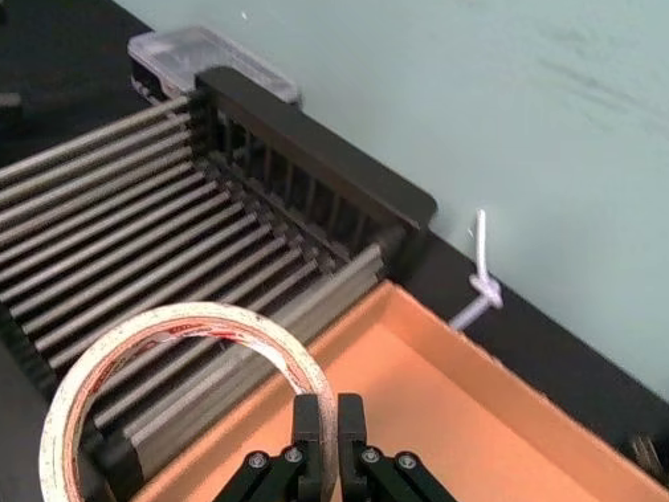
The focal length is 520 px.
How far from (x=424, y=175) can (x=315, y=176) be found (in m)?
0.117

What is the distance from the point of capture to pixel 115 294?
1.132 feet

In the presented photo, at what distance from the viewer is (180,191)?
0.415 m

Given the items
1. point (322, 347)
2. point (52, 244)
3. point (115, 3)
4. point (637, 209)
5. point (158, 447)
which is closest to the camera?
point (158, 447)

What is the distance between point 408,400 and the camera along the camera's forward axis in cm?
32.9

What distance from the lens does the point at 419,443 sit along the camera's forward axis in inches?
12.25

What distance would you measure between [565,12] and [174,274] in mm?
293

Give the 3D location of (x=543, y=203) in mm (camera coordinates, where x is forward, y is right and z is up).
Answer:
(366, 144, 33)

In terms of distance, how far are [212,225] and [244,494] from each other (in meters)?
0.271

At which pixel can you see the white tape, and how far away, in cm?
(196, 314), 18.9 cm

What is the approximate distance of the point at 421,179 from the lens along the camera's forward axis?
43.4cm

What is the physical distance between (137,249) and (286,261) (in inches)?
4.21

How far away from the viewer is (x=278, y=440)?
29.7 cm

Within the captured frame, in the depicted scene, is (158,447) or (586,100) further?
(586,100)

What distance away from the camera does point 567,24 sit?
0.303 metres

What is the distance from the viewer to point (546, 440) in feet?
1.021

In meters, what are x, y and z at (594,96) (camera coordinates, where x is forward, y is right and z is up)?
(0.311, 0.152, 0.091)

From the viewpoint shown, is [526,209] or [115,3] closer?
[526,209]
